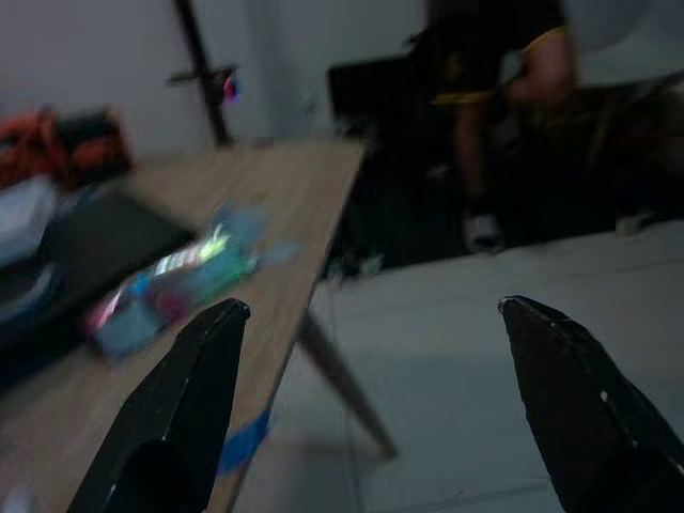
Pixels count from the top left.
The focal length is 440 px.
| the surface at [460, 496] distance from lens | 87.5 cm |
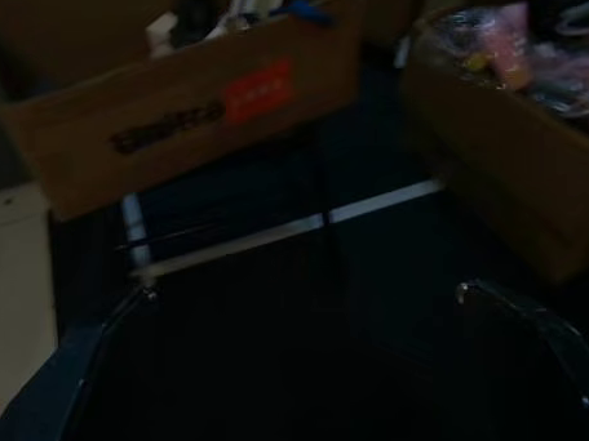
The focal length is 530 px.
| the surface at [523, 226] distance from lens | 101.9 cm |
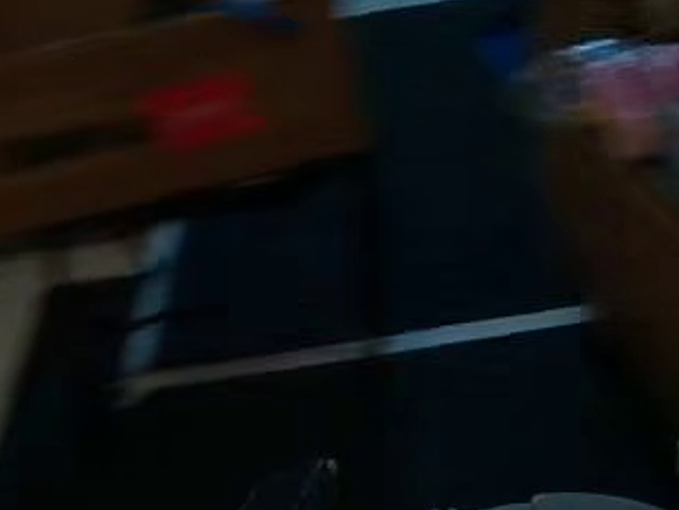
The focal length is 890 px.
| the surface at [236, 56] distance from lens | 90.7 cm |
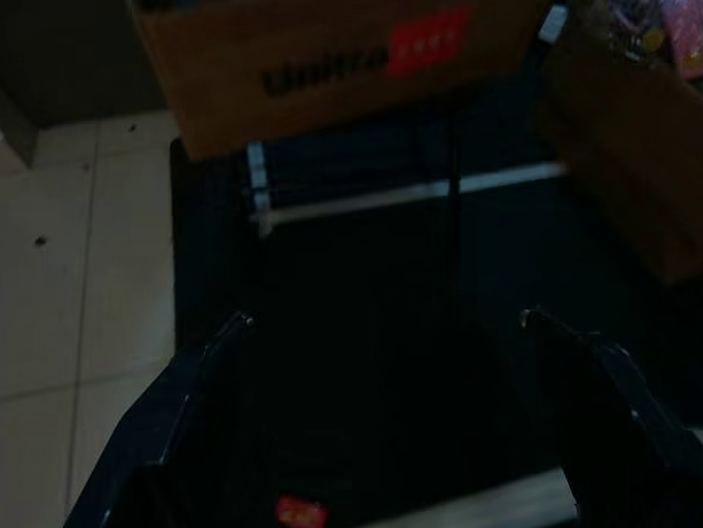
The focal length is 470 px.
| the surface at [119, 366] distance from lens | 86.0 cm |
